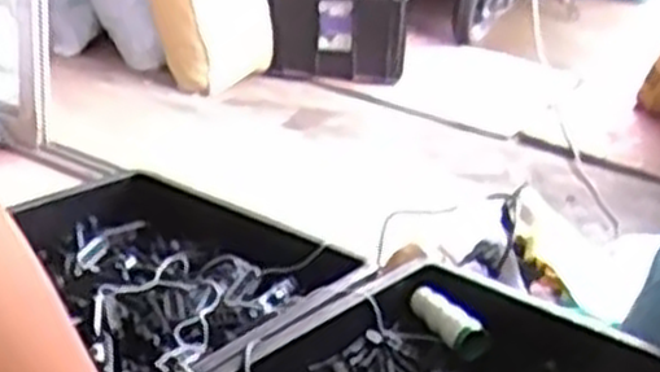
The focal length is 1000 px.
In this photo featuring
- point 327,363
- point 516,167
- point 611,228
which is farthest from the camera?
point 516,167

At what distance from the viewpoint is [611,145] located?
2.68 m

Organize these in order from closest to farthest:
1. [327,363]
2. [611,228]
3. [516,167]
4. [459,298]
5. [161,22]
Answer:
1. [327,363]
2. [459,298]
3. [611,228]
4. [516,167]
5. [161,22]

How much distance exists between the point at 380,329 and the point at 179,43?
5.922 ft

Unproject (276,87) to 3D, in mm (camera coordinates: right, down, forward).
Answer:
(-154, -287, 2925)

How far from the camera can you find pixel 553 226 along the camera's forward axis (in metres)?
1.61

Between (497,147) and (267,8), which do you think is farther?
(267,8)

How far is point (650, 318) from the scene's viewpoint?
3.706 ft

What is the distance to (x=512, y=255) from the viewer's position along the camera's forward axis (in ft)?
4.46

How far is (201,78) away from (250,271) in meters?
1.61

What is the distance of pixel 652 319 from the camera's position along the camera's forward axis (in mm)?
1125

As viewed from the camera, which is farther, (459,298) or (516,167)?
(516,167)

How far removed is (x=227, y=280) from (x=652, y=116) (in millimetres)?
1894

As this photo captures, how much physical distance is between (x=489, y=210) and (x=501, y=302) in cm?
33.7

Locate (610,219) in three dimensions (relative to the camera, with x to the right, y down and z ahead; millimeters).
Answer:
(604, 72, 2125)

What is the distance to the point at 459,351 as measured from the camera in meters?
1.07

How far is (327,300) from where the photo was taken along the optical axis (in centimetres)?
110.4

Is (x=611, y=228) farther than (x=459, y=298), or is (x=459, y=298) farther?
(x=611, y=228)

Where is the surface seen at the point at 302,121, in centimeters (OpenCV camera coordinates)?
(-7.1, -17.1, 263.9)

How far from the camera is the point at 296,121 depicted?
2638 mm

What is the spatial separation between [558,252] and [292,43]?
153.6cm

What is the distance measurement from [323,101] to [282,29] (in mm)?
275

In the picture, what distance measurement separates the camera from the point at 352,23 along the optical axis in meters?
2.93
